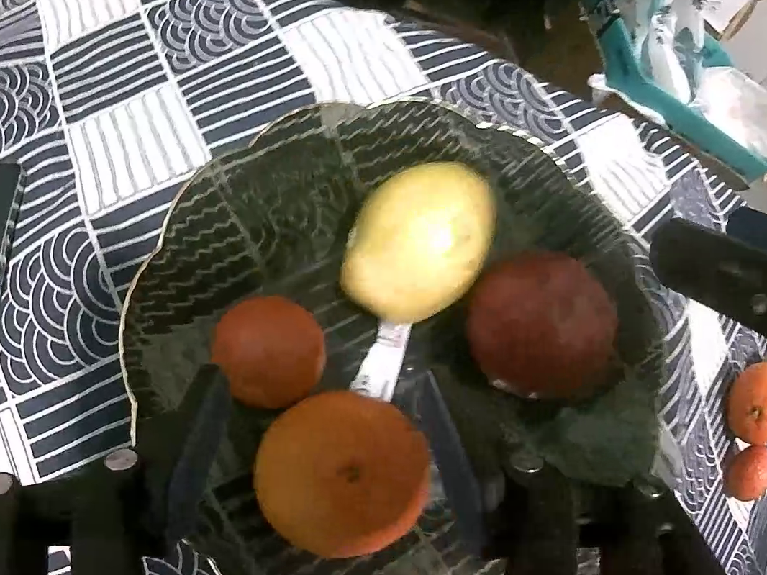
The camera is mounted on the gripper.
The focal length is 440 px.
When the red apple at column 540, row 325 is moved to the small tangerine, does it go right or left in the photo?
=> left
Moving the red apple at column 540, row 325 toward the yellow apple at column 417, row 239: is that a move to the left or to the right in this view?
=> left
To reach the small tangerine in this image, which way should the orange at column 339, row 473 go vertically?
=> up
The small tangerine doesn't move. Which direction in the frame, up or down, does the yellow apple at column 417, row 239 have to travel to reach it?
=> down
Is the yellow apple at column 417, row 239 skinnier than 0.033 meters?
=> no
in the photo, does the orange at column 339, row 473 have to go down or up to get to the red apple at column 540, row 325?
=> up
From the viewpoint of the camera, is the red apple at column 540, row 325 to the right or left of the orange at column 339, row 473?
=> right
